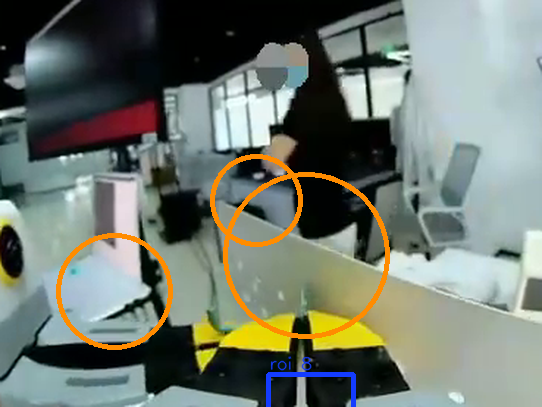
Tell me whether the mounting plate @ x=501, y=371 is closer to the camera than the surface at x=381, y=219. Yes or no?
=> yes
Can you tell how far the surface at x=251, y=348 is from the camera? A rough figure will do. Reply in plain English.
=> The camera depth at the surface at x=251, y=348 is 8 cm.
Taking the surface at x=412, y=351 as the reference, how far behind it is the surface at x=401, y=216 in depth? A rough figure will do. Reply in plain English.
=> The surface at x=401, y=216 sits deeper in the scene than the surface at x=412, y=351, by 206 cm.
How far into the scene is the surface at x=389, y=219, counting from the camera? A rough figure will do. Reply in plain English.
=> The camera depth at the surface at x=389, y=219 is 231 cm.
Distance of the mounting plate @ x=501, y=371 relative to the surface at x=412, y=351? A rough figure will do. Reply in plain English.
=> The 3D distance between the surface at x=412, y=351 and the mounting plate @ x=501, y=371 comes to 3 cm.
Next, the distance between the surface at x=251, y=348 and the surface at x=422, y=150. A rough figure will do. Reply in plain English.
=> A string stretched from the surface at x=251, y=348 to the surface at x=422, y=150 would measure 249 cm.
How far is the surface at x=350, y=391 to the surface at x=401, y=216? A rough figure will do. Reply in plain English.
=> The straight-line distance between the surface at x=350, y=391 and the surface at x=401, y=216 is 229 cm.
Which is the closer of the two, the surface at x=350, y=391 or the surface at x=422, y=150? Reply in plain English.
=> Between the surface at x=350, y=391 and the surface at x=422, y=150, the one closer to the camera is the surface at x=350, y=391.
